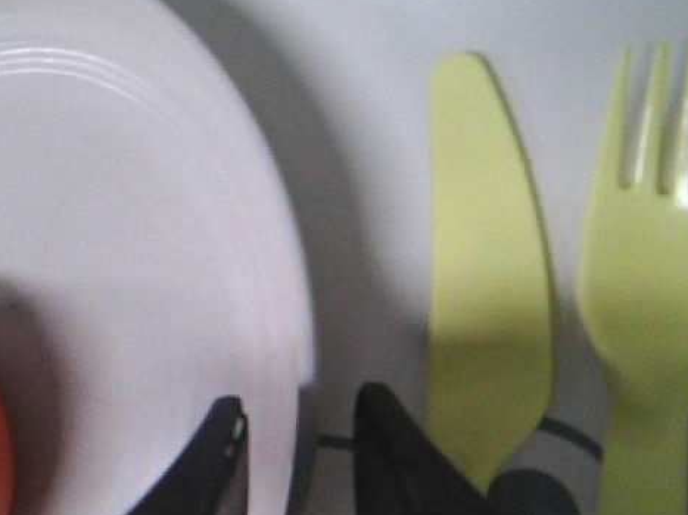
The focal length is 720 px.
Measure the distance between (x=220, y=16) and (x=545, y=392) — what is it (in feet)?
0.361

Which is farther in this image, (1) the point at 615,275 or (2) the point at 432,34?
(2) the point at 432,34

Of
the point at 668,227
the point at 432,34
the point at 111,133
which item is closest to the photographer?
the point at 668,227

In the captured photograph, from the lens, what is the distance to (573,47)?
5.48 inches

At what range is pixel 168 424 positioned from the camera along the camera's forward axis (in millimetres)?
162

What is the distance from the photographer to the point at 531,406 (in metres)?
0.133

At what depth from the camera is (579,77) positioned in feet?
0.452

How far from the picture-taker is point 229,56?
16.7 cm

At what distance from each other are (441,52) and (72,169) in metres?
0.095

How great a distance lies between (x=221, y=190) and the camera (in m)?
0.161

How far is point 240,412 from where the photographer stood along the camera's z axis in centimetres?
10.6

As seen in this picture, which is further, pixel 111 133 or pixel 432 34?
pixel 111 133

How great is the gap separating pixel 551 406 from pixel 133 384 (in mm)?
92

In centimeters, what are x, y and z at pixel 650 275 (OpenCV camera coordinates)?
(5.1, 0.3, 12.6)

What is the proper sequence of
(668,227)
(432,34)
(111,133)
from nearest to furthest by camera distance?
(668,227)
(432,34)
(111,133)

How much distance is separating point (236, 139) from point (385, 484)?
9.0 cm

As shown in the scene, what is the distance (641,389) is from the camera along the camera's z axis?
0.125 meters

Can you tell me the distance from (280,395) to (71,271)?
0.223ft

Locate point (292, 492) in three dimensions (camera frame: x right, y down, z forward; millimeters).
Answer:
(-9, 41, 127)

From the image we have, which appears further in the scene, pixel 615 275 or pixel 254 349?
pixel 254 349

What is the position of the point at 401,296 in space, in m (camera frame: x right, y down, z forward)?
(0.011, 0.008, 0.146)

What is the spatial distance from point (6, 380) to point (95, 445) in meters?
0.031

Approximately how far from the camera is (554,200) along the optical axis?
0.137 m
